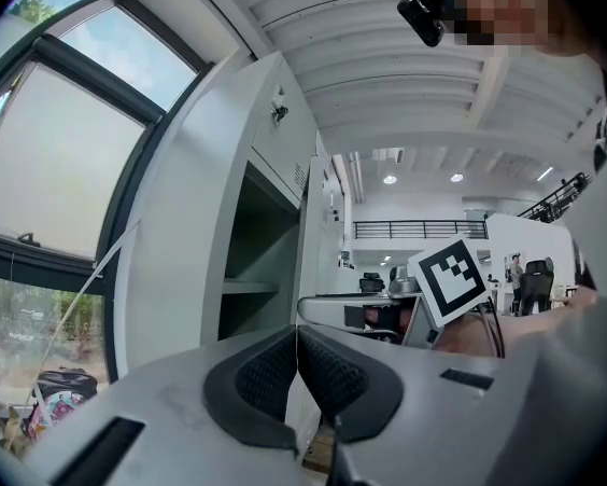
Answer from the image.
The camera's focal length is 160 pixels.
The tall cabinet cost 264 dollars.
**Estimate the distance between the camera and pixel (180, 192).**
~26.5 centimeters

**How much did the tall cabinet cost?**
264 dollars

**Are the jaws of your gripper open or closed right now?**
They look closed, with the two dark tips meeting in the middle.

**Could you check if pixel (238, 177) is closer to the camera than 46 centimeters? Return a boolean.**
true

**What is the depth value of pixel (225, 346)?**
~7.0 centimeters

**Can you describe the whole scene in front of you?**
I'm in a bright, white, high-ceilinged room that looks like an office or workshop, with big windows on the left and a tall pale cabinet beside them. A square black-and-white marker is on the right, near a person's arm. Further back there are office chairs and an upper level with a dark railing.

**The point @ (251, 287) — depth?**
~33.0 centimeters

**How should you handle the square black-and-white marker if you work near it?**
Avoid bumping, bending or covering it.

